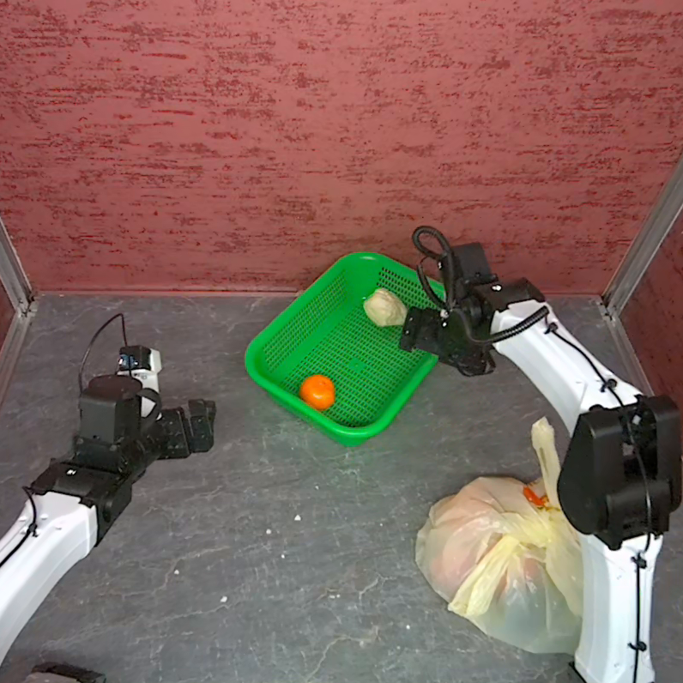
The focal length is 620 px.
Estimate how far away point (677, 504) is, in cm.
58.9
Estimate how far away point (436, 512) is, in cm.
90.5
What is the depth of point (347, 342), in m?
1.161
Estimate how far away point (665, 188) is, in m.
1.078
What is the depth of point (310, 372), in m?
1.113
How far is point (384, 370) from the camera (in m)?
1.119
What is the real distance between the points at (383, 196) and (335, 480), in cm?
49.6
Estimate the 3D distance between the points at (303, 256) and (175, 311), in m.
0.273
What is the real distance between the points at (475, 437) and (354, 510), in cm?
24.8
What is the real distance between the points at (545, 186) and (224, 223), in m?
0.567
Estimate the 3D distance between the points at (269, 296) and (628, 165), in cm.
68.1
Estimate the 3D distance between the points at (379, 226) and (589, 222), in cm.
38.6
